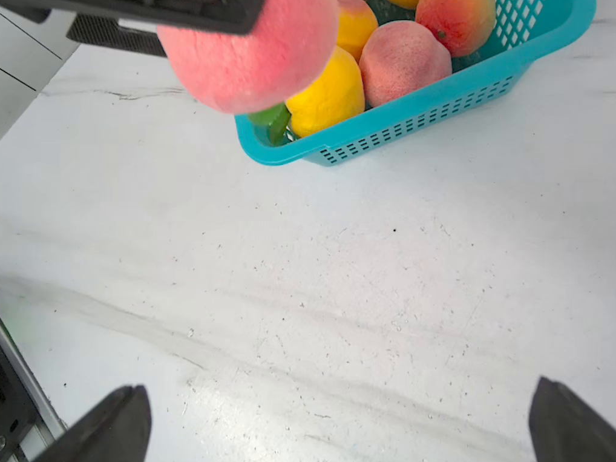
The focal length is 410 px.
1. As seen by the hand camera, should the hand move up or down to line up on the teal perforated plastic basket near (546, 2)?
Options: up | down
up
2. Am I, at my fingertips, closer than 0.7 m to the peach near (457, 2)?
Options: Yes | No
Yes
3. What is the depth gap between the gripper fingertips and the teal perforated plastic basket, along the approach direction only?
Options: 0.258 m | 0.070 m | 0.108 m | 0.167 m
0.258 m
